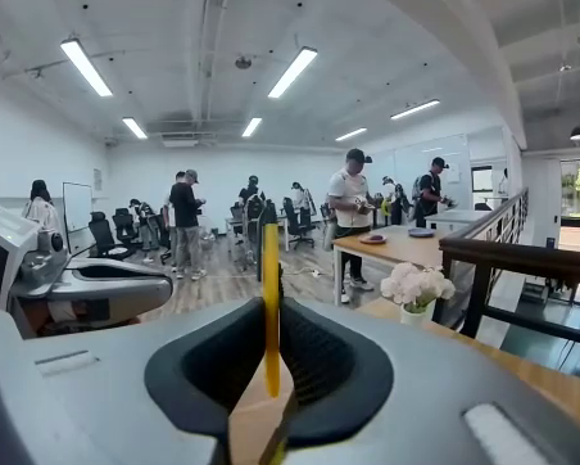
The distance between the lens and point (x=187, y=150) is 4.461 meters.
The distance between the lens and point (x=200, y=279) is 2.832 meters.
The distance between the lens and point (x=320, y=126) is 5.337 meters.
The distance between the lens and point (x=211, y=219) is 5.086 meters.
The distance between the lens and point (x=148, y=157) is 4.135 meters.
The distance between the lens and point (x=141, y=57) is 1.588 meters.
